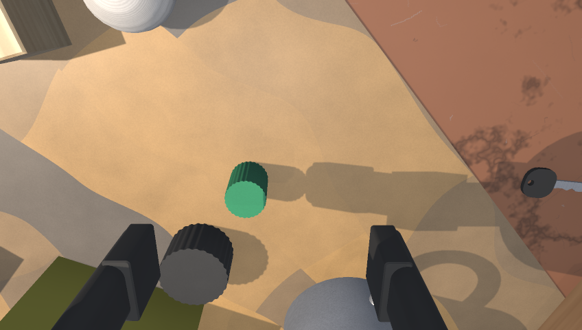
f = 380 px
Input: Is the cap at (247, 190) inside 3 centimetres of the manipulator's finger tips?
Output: no
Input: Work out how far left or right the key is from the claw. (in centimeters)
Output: 17.2 centimetres to the right, more or less.
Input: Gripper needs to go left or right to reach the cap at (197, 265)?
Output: The cap at (197, 265)? left.
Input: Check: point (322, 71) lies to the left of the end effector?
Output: no
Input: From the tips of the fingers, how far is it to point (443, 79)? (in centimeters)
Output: 14.4 centimetres in a straight line.
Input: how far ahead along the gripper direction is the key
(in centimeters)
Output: It's 9.0 centimetres.
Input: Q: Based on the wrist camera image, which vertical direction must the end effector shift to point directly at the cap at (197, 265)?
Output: Direction: down.
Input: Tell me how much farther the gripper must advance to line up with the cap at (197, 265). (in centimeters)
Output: Still 6.0 centimetres.
